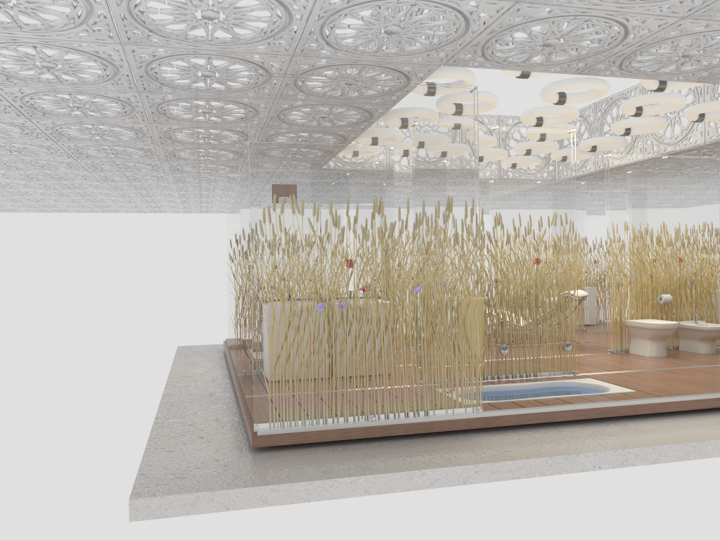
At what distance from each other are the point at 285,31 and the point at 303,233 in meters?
1.40

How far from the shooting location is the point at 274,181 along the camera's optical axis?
15.0ft

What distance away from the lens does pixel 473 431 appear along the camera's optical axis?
5.06m

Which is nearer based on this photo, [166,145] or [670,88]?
[670,88]

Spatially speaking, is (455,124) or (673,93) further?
(673,93)

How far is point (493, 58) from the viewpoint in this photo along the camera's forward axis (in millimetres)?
4872

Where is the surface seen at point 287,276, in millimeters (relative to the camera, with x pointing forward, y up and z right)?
(4578, -49, -529)

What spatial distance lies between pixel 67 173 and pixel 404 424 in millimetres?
7881

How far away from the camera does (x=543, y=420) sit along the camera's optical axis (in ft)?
16.8

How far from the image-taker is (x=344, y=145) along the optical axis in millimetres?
4684

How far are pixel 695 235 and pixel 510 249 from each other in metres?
3.64

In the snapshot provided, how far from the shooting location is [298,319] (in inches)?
181

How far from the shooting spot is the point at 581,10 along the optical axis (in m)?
3.98

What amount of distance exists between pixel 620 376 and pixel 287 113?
438 cm

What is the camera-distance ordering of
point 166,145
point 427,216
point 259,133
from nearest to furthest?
point 259,133, point 427,216, point 166,145

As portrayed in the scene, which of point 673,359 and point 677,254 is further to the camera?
point 677,254

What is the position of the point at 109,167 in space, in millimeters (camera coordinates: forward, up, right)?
(9725, 1596, -3909)

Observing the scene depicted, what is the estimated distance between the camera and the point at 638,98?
7189mm

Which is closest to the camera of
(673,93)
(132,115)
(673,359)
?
(132,115)

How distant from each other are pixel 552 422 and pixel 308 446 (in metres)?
2.10

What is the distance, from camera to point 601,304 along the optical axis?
1238cm

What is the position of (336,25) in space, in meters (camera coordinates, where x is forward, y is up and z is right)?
(4.15, 1.63, -0.16)

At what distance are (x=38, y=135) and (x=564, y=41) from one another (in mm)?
5994
